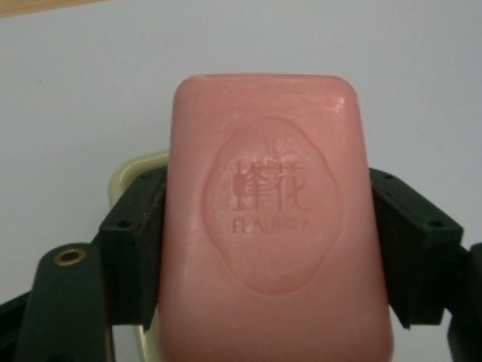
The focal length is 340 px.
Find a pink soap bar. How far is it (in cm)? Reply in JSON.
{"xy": [274, 294], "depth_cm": 6.4}
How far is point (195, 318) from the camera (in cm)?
6.4
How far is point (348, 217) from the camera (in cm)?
6.9
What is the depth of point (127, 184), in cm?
18.0
